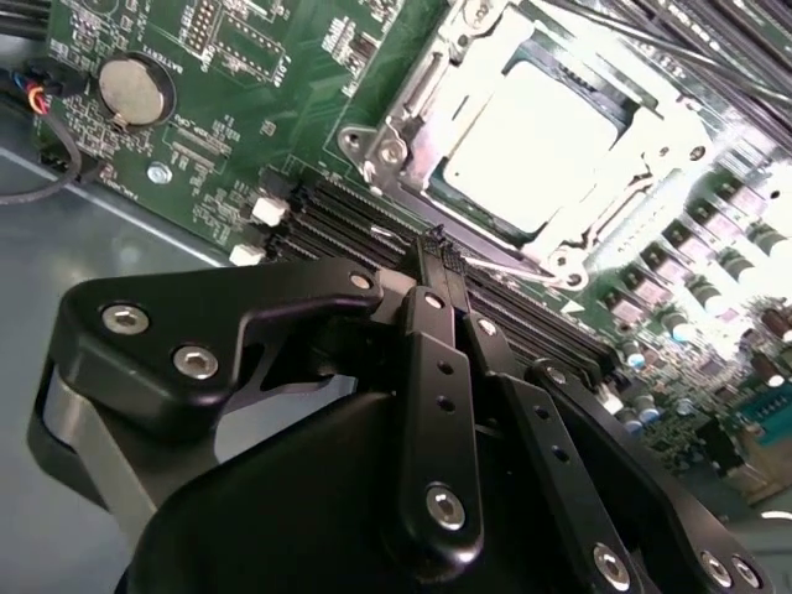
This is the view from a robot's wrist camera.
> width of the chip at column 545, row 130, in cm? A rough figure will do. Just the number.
4
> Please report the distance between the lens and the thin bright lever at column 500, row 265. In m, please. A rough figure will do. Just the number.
0.18
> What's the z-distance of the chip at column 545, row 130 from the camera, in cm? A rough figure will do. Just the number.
15
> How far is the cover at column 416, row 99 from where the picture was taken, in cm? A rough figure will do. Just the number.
15
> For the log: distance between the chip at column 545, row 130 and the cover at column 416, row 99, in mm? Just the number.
40
